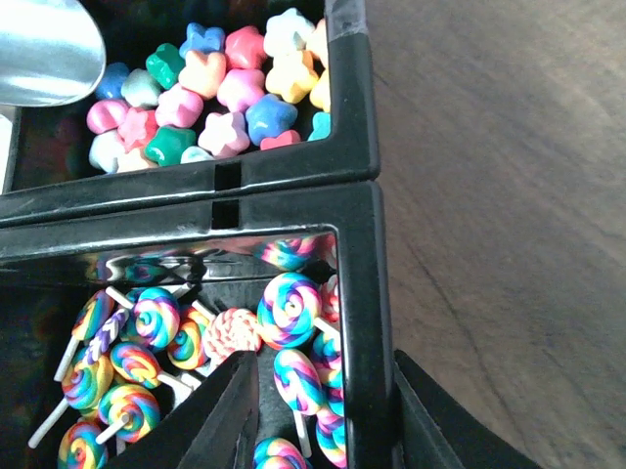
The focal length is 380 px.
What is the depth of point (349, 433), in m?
0.075
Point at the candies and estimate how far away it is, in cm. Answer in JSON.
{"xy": [220, 88], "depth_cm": 17.0}
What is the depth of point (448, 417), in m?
0.060
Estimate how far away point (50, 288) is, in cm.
15.5
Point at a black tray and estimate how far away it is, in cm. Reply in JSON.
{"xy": [357, 244], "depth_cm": 7.9}
